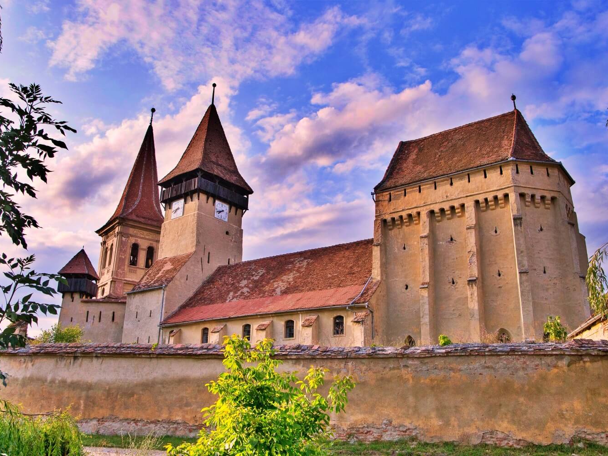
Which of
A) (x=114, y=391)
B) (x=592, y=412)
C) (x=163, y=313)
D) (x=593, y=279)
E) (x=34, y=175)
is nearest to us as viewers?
(x=34, y=175)

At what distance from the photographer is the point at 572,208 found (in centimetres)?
2691

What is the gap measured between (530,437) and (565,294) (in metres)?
15.3

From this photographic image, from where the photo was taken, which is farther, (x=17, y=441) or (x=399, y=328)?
(x=399, y=328)

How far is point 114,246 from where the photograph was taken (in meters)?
45.3

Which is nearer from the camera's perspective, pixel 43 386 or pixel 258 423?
pixel 258 423

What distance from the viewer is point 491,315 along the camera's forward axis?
2473 cm

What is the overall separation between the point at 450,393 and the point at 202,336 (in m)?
21.9

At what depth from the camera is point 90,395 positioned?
44.0ft

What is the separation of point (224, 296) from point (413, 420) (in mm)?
22829

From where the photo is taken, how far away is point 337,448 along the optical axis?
36.8 ft

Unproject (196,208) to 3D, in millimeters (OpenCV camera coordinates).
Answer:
(-7871, -1417, 38462)

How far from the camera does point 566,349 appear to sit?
10831 millimetres

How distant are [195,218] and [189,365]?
1015 inches

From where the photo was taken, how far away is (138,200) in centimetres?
4843

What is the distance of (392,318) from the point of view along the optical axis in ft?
89.3

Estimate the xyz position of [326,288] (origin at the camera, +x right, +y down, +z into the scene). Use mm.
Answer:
(1226, 3281, 28397)

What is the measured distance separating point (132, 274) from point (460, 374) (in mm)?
38084

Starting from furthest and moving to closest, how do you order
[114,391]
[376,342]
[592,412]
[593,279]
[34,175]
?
[376,342] → [114,391] → [592,412] → [593,279] → [34,175]

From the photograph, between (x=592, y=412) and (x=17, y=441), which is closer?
(x=17, y=441)

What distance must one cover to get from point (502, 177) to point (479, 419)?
17584 mm

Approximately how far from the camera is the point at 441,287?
2652 centimetres

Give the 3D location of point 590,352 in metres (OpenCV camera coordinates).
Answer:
(5.78, 2.51, 10.67)
